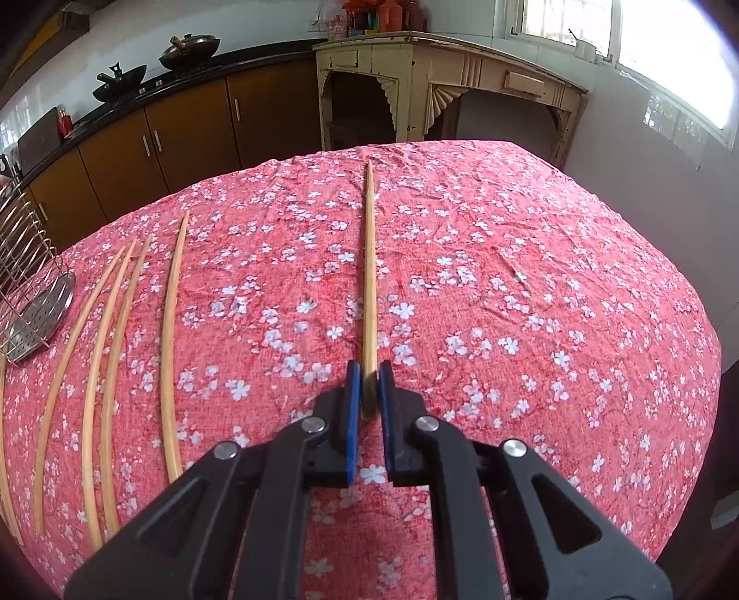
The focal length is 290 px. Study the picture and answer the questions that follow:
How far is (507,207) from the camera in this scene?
24.5 cm

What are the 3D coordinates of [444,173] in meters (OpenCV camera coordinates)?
(0.082, -0.138, 0.278)

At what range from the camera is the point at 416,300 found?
161 millimetres

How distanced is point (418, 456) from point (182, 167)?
1405mm

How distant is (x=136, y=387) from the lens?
0.115m

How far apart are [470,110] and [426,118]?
996mm

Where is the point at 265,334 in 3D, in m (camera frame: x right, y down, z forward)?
(-0.054, 0.018, 0.143)

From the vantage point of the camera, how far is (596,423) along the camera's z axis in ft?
0.352

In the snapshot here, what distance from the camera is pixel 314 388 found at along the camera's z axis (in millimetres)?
125

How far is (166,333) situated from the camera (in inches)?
5.35

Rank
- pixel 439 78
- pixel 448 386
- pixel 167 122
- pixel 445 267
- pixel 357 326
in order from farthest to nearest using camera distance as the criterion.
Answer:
pixel 167 122
pixel 439 78
pixel 445 267
pixel 357 326
pixel 448 386

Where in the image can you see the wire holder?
(42, 314)

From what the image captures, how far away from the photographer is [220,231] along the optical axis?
0.204 meters

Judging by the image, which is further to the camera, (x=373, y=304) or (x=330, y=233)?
(x=330, y=233)

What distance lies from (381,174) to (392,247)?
12.0 cm

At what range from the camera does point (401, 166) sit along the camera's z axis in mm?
286

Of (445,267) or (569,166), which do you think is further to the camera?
(569,166)

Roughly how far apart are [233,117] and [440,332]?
129.3 cm
